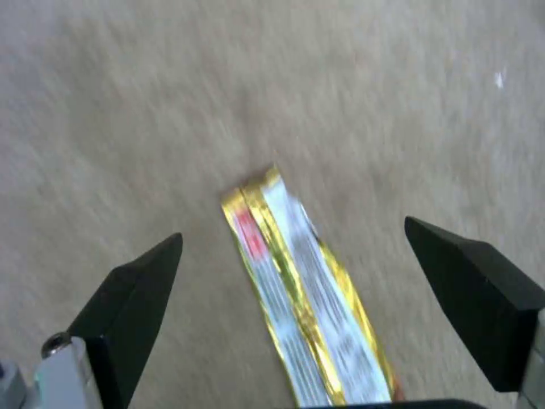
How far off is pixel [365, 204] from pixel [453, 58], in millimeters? The actual distance between pixel [453, 58] and pixel [365, 204] is close to 199 millimeters.
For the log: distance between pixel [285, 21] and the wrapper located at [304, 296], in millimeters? A string stretched from pixel [285, 21] to the wrapper located at [304, 296] would measure 205 millimeters.
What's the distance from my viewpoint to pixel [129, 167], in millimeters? From the viewpoint of this photo, pixel [129, 167] is 202 millimeters away.
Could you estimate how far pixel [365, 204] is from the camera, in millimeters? The estimated depth of pixel [365, 204] from the camera is 231 millimeters.
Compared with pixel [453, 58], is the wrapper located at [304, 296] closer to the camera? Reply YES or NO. YES
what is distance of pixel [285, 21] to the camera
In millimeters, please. Judging by eye, pixel [285, 21] is 282 millimeters from the camera.
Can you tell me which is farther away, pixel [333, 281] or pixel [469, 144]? Of pixel [333, 281] and pixel [469, 144], the one farther from the camera is pixel [469, 144].
